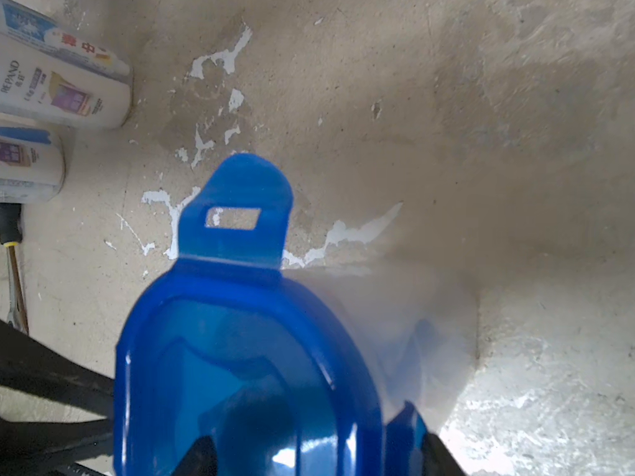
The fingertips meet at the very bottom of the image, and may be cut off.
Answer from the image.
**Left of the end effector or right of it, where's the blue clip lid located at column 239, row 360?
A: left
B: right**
A: left

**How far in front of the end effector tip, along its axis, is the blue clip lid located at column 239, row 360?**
1.2 cm

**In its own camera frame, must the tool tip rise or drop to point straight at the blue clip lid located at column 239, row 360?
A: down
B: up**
B: up

